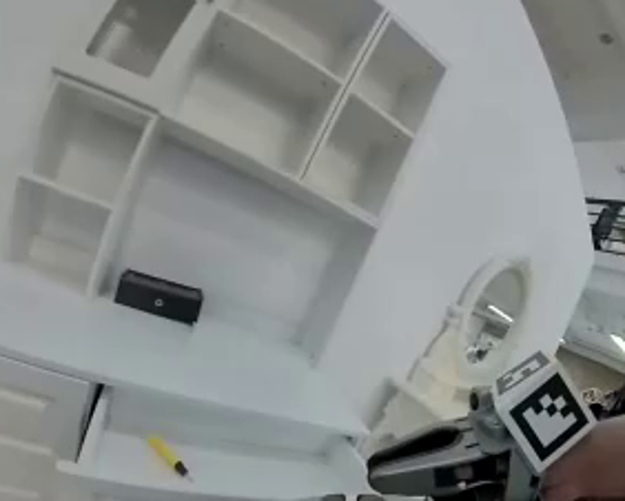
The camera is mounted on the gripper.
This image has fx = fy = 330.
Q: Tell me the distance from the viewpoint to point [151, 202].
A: 100.9 centimetres
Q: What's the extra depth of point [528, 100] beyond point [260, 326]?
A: 37.3 centimetres
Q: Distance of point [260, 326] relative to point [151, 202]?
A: 53.3 centimetres
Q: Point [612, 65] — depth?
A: 351.5 centimetres
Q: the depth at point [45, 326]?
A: 55.1 centimetres
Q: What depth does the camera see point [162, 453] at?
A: 51.4 centimetres
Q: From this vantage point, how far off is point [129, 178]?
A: 78.6 centimetres
